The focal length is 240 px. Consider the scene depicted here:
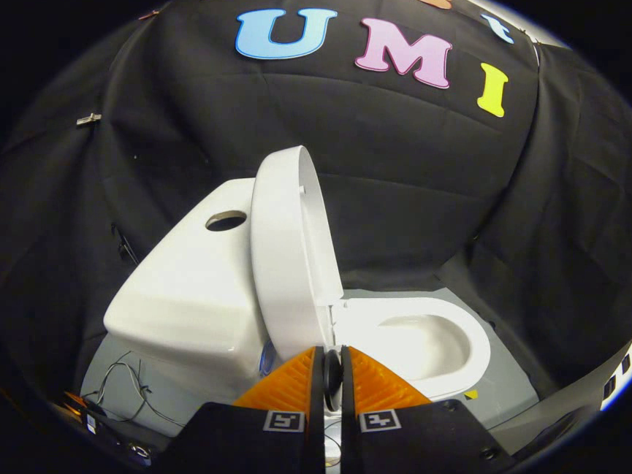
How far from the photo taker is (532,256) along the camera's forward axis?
742mm

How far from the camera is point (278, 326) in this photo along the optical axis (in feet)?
0.452

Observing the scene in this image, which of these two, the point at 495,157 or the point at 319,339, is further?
the point at 495,157

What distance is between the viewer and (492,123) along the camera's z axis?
2.194 feet

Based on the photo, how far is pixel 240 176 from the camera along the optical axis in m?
0.767

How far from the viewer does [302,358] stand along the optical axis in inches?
4.87

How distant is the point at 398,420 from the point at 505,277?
4.028ft

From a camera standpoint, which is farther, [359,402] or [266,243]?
[266,243]

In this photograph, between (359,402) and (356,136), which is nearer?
(359,402)

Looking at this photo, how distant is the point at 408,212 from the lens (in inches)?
35.47

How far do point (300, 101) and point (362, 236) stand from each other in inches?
24.67

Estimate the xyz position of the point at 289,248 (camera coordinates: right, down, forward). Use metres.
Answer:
(-0.015, 0.008, 0.136)

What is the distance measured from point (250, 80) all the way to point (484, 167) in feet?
3.166

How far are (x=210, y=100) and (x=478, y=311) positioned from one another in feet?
5.300

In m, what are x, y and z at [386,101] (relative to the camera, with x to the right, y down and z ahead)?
(0.216, -0.514, 0.642)

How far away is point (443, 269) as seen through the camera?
3.905 ft

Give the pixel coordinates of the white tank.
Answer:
(192, 300)

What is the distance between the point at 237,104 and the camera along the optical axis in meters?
0.620

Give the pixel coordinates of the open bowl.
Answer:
(423, 341)

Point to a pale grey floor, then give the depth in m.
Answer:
[503,388], 0.606 m
